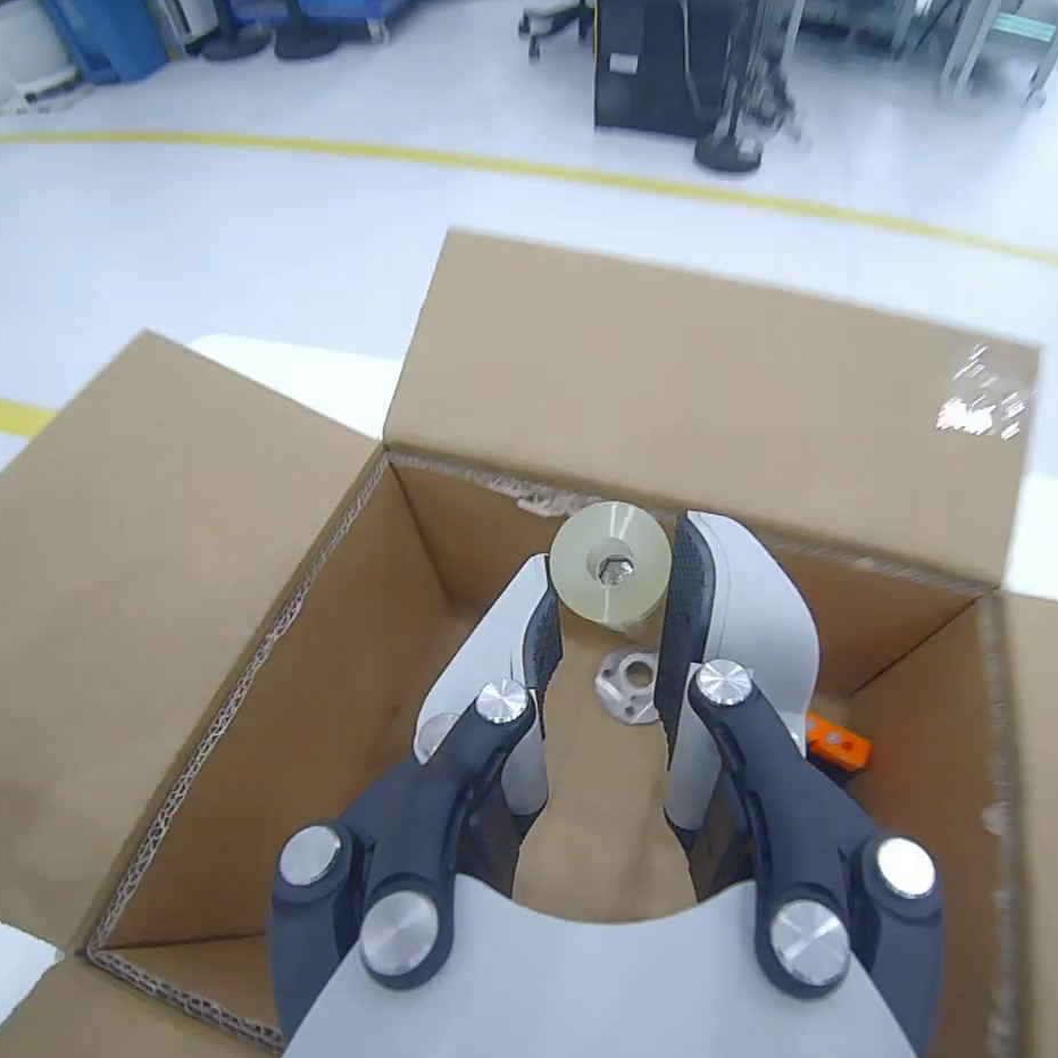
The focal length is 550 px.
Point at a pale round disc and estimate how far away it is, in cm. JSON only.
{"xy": [610, 594], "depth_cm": 12.1}
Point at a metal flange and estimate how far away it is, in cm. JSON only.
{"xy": [630, 686], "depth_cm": 36.4}
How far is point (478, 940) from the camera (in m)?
0.06
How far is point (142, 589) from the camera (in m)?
0.21
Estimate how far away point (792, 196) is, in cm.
173.9
